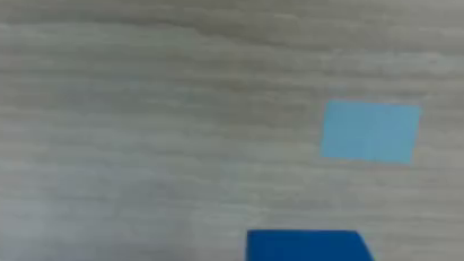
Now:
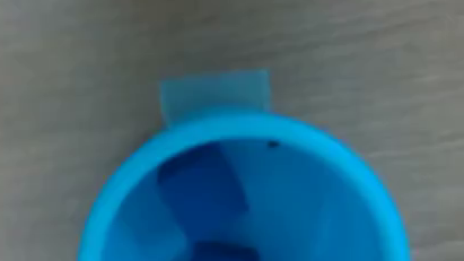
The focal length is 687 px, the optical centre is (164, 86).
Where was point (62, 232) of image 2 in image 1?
out of view
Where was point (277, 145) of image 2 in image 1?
out of view
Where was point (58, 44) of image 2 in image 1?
out of view
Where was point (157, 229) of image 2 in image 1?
out of view
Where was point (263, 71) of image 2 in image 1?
out of view
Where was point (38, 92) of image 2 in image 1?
out of view
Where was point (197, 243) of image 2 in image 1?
out of view
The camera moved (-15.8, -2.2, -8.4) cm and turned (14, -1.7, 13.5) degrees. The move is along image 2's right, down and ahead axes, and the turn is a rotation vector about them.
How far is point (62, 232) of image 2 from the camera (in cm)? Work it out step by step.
Match in image 1: out of view, so can't triangulate
Depth by eye ≈ 28.5 cm
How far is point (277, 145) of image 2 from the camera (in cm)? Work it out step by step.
Match in image 1: out of view, so can't triangulate
Depth by eye ≈ 27.1 cm
